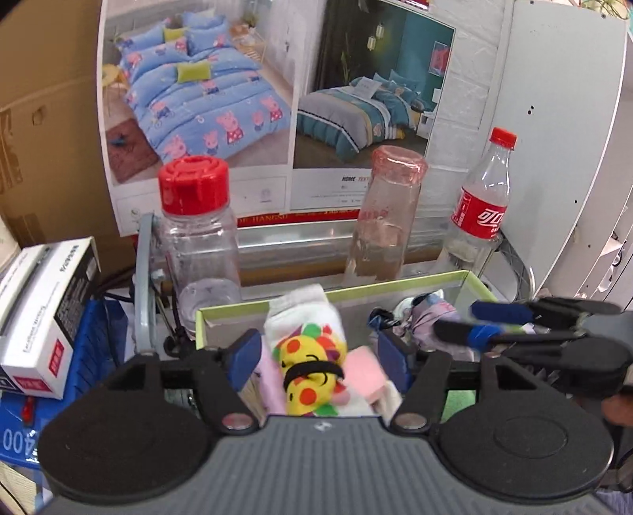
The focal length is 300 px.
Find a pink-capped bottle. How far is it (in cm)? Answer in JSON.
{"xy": [385, 214], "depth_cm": 26.6}
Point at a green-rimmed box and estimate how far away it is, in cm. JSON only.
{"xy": [396, 285], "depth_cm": 26.8}
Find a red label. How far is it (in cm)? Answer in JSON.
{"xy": [480, 206], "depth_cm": 28.9}
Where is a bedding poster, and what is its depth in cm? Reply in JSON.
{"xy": [277, 99], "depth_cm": 26.2}
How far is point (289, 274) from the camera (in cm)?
32.5
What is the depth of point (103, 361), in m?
0.196
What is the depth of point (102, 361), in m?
0.195
